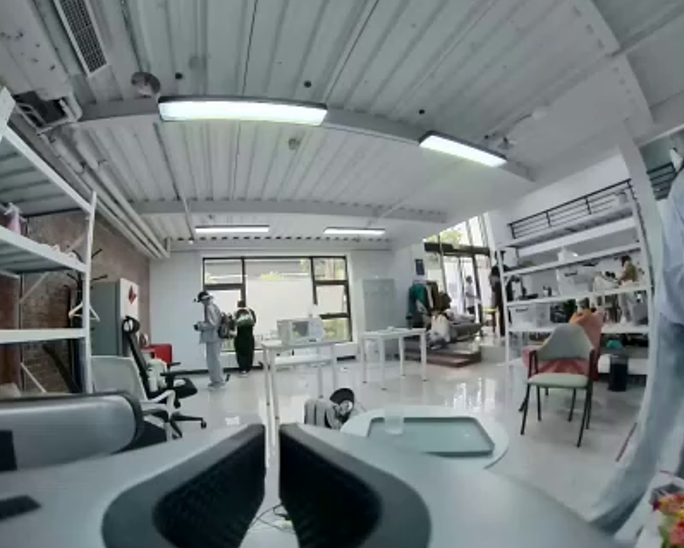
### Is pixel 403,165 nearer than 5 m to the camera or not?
yes

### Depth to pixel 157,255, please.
3.98 m

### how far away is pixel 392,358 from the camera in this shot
5.61 m

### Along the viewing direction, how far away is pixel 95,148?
1.77 m

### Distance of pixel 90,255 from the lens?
1.18 m

